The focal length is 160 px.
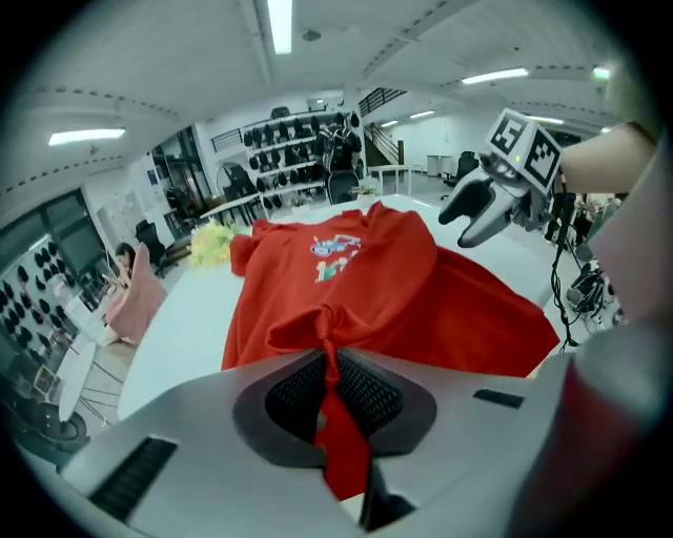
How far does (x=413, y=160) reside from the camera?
5.02 m

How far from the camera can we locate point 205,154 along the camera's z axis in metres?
4.97

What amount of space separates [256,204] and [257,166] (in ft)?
4.61

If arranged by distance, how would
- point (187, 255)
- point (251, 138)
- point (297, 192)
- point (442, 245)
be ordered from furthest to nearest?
point (297, 192)
point (187, 255)
point (251, 138)
point (442, 245)

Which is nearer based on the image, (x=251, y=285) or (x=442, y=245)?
(x=251, y=285)

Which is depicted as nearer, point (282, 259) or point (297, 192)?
point (282, 259)

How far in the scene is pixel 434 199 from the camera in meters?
3.08

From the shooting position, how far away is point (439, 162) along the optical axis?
4126mm

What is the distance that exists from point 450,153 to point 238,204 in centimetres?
596.6

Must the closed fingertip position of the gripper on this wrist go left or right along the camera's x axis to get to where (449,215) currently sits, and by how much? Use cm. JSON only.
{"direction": "right", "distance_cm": 18.7}

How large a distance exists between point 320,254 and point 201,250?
0.32 metres

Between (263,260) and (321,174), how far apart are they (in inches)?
117.15

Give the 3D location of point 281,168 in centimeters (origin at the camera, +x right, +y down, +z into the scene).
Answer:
(-89.6, -174.9, 241.2)

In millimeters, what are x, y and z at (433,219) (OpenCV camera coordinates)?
(268, -134, 372)

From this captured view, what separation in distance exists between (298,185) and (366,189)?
2.61 meters

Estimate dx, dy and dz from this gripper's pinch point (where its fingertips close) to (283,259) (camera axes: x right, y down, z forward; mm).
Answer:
(-94, -71, 158)

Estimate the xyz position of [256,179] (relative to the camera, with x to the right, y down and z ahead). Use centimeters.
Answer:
(-131.7, -154.8, 235.1)

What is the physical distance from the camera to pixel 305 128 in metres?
2.13

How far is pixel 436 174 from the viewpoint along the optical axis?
14.460ft

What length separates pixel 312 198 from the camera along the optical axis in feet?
11.87

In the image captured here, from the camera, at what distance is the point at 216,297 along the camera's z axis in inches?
9.62

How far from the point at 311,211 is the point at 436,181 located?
570.7cm

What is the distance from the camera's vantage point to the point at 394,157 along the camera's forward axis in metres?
5.00

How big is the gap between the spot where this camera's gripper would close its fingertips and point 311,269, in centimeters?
14.4

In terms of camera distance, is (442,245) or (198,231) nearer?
(442,245)

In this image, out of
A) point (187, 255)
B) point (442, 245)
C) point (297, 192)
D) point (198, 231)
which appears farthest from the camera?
point (297, 192)
